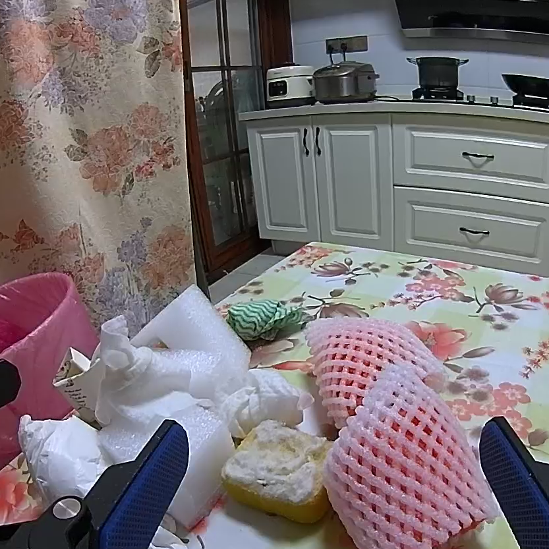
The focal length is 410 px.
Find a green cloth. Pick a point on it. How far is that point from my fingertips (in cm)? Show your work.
Where the fingertips would meet: at (338, 430), depth ≈ 12.9 cm
Green cloth: at (257, 321), depth ≈ 37.8 cm
Forward = object depth - fingertip depth = 37.8 - 12.9 = 24.9 cm
Right of the fingertips ≈ -7.4 cm
Down from the fingertips ≈ -3.4 cm
Total distance = √(forward² + right² + down²) = √(24.9² + (-7.4)² + (-3.4)²) = 26.2 cm
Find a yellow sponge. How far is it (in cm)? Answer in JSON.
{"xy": [275, 470], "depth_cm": 22.4}
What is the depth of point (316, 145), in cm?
176.1
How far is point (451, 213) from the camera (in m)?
1.65
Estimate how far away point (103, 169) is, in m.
0.53
